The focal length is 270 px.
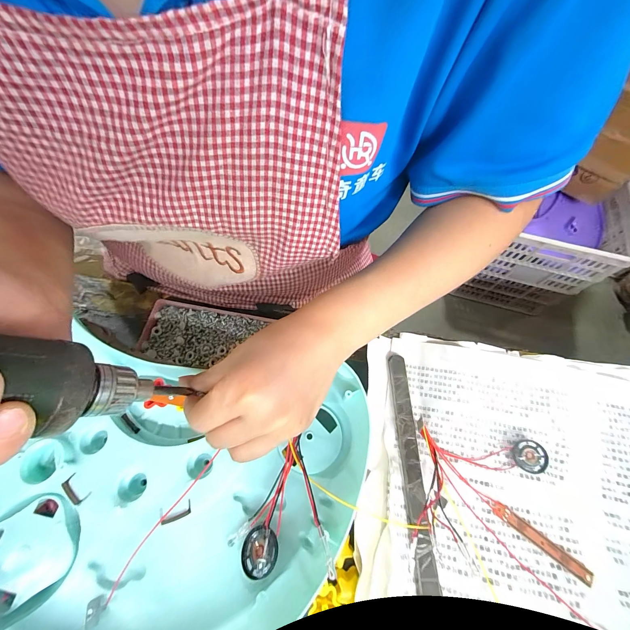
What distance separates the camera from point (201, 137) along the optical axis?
0.137 m

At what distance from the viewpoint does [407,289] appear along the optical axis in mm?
205

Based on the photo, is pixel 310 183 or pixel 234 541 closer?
pixel 310 183

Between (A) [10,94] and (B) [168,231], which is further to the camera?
(B) [168,231]

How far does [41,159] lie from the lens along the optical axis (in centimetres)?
14.3

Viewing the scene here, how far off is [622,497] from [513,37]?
364 mm

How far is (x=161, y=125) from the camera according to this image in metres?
0.132

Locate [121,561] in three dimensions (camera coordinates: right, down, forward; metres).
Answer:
(-0.136, 0.174, 0.193)

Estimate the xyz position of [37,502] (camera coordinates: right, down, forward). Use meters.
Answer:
(-0.208, 0.141, 0.206)

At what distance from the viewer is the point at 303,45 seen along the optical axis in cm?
11.4

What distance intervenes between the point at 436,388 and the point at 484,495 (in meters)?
0.096

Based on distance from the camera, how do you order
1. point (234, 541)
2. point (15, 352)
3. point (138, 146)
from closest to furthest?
point (15, 352) → point (138, 146) → point (234, 541)

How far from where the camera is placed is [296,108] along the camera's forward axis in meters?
0.128

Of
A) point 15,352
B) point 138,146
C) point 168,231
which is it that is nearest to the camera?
point 15,352

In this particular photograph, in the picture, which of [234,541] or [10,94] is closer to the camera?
[10,94]

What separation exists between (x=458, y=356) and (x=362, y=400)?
0.141 meters

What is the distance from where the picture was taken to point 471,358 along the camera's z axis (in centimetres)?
29.2

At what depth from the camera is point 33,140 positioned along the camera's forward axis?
0.135 meters

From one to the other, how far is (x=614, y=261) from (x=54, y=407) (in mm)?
1214

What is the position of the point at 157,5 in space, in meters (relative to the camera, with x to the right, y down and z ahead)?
(-0.056, -0.110, 0.098)

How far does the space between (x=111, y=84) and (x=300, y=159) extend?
86 mm

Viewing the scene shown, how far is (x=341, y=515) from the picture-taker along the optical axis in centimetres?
19.4

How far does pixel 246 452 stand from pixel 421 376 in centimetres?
20.3
